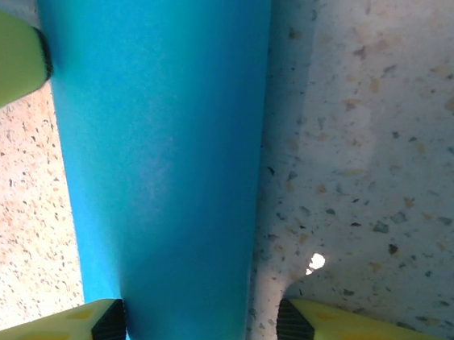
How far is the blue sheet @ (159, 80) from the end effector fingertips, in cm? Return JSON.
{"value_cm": 6.6}

